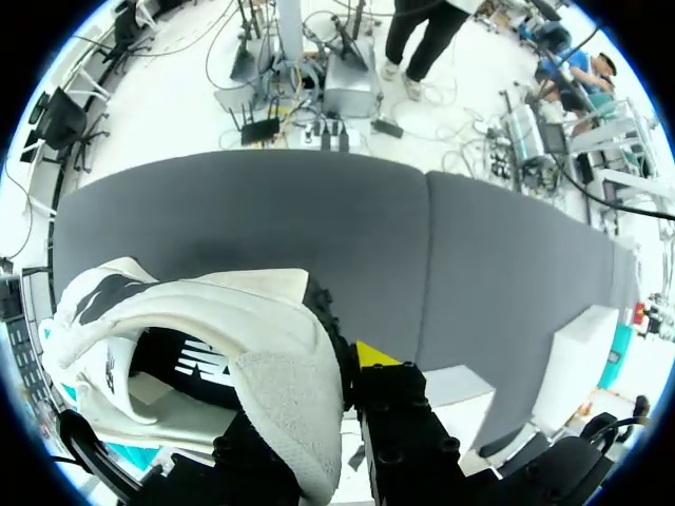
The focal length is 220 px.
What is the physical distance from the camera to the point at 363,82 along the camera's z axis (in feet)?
2.469

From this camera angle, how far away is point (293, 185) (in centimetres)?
32.3

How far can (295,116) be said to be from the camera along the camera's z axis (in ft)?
3.066

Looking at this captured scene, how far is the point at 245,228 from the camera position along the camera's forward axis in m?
0.319

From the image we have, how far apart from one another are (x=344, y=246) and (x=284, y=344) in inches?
10.50

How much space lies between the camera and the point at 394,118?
3.589 ft

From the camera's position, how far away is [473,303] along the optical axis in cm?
34.8

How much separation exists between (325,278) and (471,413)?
1.100 ft

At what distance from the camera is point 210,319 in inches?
2.61

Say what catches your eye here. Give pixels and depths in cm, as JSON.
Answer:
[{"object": "sneaker", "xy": [244, 337], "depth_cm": 6.4}]

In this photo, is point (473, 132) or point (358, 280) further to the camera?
point (473, 132)

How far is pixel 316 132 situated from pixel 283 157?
739 mm

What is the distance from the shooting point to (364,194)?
0.331 metres

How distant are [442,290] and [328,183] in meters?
0.252

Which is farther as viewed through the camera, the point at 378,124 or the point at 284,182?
the point at 378,124

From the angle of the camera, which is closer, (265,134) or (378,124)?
(265,134)

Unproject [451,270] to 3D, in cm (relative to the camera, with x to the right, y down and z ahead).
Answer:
(19.0, 1.9, 34.3)

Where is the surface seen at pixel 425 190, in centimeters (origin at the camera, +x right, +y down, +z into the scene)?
(14.2, -11.4, 33.7)
